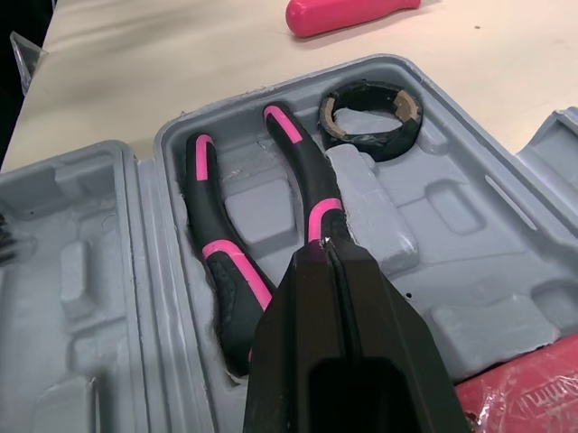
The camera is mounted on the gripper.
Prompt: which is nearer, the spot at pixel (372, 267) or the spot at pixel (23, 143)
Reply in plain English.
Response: That would be the spot at pixel (372, 267).

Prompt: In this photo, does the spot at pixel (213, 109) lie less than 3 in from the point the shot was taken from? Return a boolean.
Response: False

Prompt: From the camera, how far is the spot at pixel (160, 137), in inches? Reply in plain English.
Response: It's about 5.8 in away.

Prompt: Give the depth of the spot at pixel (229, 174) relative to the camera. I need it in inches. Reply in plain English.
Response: Maybe 6.2 in.

